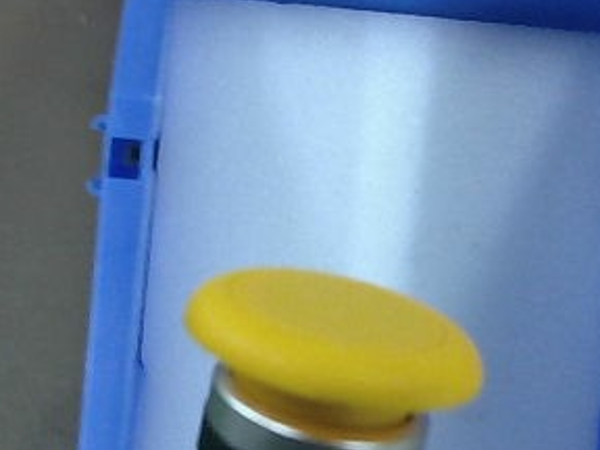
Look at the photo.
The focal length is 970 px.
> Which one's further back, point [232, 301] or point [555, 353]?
point [555, 353]
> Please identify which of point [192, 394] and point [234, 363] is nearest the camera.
point [234, 363]
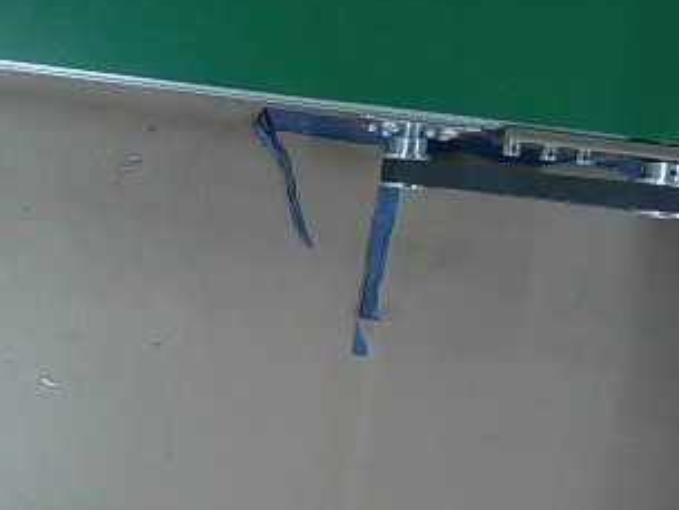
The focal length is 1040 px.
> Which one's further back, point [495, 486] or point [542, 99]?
point [495, 486]
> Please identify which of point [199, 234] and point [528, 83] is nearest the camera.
point [528, 83]
